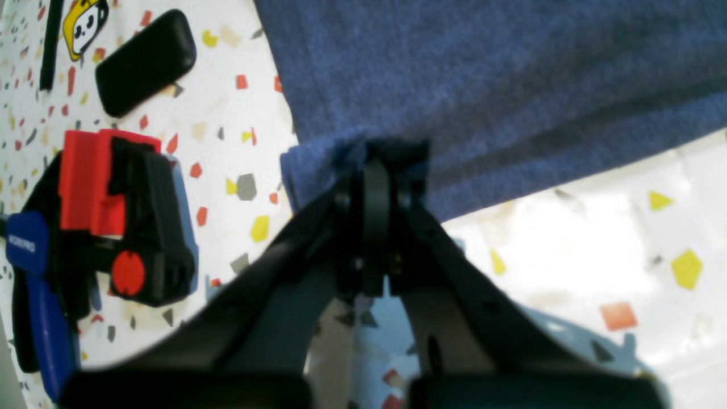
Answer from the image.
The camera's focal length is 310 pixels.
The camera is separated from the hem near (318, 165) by 13 centimeters.
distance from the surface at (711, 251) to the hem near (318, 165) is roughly 14 centimeters
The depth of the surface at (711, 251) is 9 centimeters.
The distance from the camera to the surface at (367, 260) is 10 centimeters.
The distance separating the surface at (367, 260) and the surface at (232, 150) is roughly 11 centimeters.
